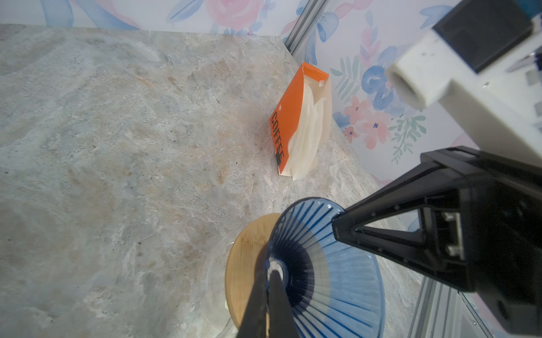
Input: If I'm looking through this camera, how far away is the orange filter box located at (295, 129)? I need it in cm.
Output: 30.4
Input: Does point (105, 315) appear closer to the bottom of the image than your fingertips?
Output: yes
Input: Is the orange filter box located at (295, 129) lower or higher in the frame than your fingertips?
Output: higher
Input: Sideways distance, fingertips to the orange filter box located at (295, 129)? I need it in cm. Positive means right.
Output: 5.0
